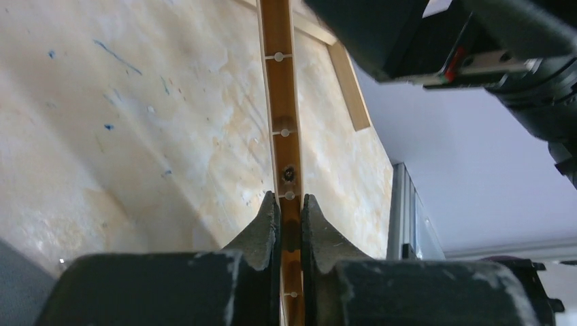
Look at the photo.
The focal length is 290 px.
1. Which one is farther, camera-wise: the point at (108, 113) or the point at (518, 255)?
The point at (518, 255) is the farther one.
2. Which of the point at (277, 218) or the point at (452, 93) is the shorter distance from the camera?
The point at (277, 218) is closer.
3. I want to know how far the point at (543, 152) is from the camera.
About 53.9 centimeters from the camera.
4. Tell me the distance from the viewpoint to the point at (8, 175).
Roughly 10.0 centimeters.
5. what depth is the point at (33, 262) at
Around 9.8 centimeters.
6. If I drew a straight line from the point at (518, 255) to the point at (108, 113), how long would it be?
Roughly 82.3 centimeters.
